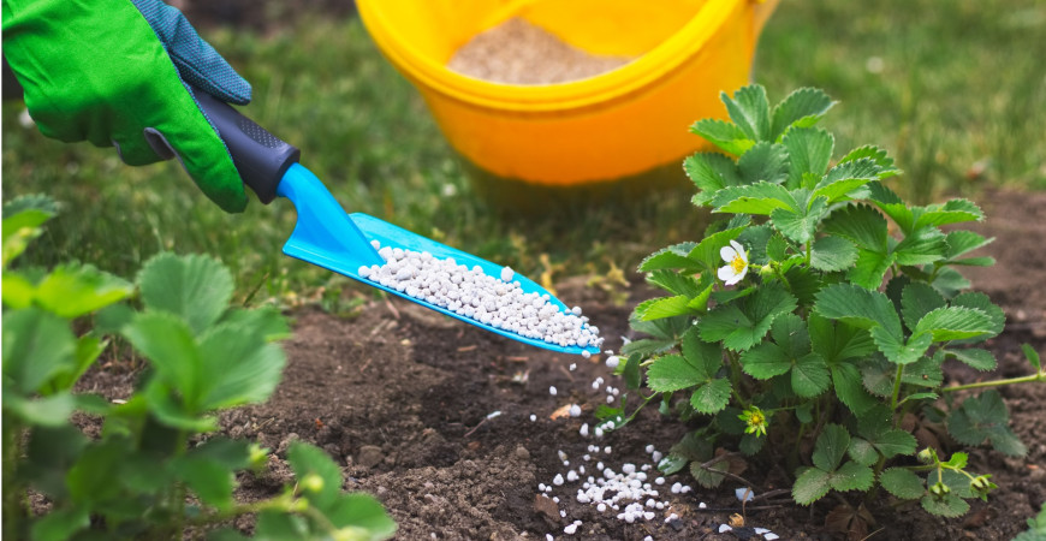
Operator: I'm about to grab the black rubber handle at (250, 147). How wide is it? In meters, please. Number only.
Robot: 0.026
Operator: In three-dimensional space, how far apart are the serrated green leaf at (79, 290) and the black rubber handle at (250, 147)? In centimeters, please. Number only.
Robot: 25.8
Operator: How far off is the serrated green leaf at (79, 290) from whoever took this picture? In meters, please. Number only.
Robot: 0.587
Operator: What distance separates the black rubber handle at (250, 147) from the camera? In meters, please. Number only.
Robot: 0.832
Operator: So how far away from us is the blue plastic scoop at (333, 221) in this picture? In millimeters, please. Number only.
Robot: 836
